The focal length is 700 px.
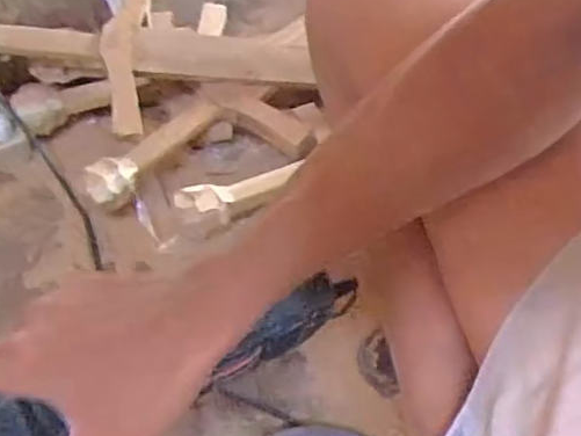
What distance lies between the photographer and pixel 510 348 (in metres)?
0.38

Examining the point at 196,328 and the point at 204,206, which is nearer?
the point at 196,328

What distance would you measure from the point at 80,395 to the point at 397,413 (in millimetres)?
419

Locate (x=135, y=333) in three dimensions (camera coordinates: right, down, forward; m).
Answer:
(-0.077, 0.057, 0.345)

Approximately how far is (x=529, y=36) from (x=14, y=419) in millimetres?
311

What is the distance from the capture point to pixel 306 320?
0.43m

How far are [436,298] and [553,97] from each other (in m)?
0.15

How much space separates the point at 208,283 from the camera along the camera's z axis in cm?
34.8

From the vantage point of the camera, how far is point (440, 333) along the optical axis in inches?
17.44

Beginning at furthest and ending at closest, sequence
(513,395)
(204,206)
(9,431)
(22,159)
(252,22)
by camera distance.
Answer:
(252,22), (22,159), (204,206), (513,395), (9,431)

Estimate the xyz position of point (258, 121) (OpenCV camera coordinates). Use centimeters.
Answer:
(-3.9, -11.5, 82.4)

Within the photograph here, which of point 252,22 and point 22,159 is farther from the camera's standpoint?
point 252,22

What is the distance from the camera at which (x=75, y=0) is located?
0.90m

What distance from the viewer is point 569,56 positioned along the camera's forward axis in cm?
33.9

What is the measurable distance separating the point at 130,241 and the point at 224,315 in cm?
48.5

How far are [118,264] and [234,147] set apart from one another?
0.682 ft

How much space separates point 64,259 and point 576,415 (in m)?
0.62

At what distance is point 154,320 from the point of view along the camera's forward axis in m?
0.35

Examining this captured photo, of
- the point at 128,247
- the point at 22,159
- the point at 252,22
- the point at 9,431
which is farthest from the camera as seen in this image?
the point at 252,22

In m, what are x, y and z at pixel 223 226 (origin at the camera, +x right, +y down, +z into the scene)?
(-0.072, 0.009, 0.751)

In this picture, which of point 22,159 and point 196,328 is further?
point 22,159

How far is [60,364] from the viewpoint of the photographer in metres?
0.34

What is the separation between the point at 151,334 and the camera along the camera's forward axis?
13.60 inches
